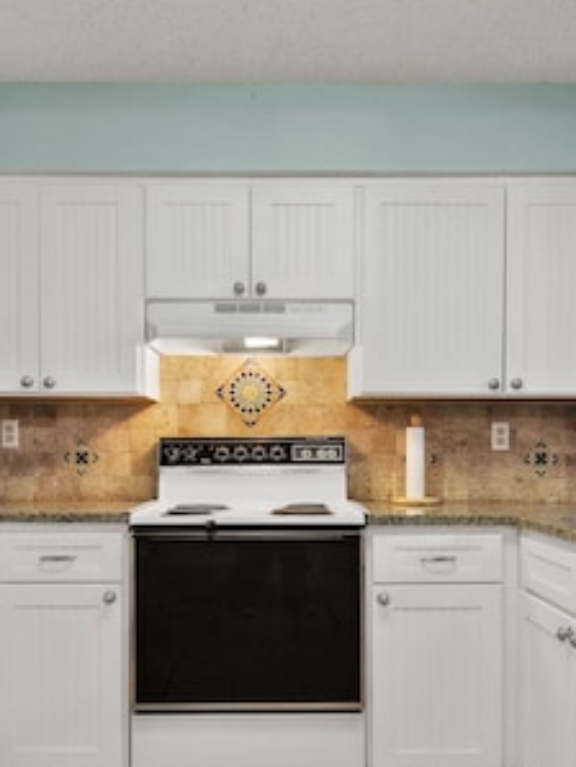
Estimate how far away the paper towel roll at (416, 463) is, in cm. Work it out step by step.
Opposite edges: (415, 424), (415, 502)
Physical size: about 30.5 cm
Size in the image = 502 - 424 = 78 px
Focal length: about 750 px
Distance = focal length * physical size / size in the image = 750 * 30.5 / 78 = 293.3 cm
